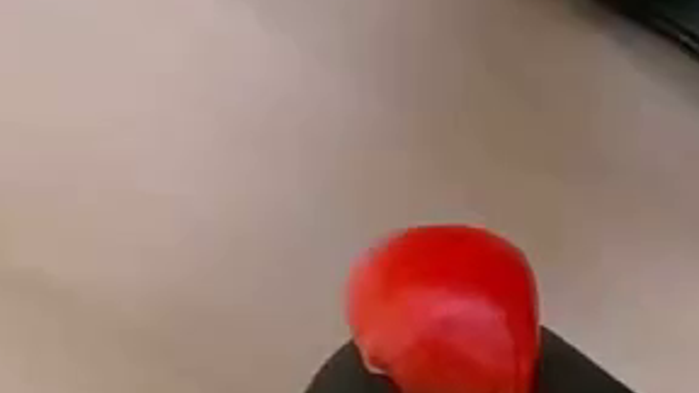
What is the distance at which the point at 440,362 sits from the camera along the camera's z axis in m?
0.087

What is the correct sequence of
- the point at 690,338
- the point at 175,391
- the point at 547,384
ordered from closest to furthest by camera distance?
1. the point at 547,384
2. the point at 690,338
3. the point at 175,391

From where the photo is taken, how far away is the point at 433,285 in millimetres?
91

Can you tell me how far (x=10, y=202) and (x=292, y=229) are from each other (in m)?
0.061

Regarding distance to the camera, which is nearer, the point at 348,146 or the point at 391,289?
the point at 391,289

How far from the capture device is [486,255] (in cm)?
9.6

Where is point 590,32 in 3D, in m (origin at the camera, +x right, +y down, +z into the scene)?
(0.043, -0.029, 0.141)

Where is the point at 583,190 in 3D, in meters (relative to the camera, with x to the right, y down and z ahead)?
(0.044, -0.001, 0.147)

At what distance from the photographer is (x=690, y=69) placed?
0.140m

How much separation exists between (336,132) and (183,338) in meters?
0.055

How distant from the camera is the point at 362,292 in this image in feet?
0.317

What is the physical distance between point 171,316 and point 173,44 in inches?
2.20

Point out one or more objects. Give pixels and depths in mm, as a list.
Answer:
- small red fruit [440, 326]: 88 mm

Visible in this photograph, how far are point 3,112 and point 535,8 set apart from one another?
10.8 centimetres

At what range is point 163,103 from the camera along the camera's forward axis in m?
0.158

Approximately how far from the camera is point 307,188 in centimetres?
15.6

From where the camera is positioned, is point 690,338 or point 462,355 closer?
point 462,355

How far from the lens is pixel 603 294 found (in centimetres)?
15.0
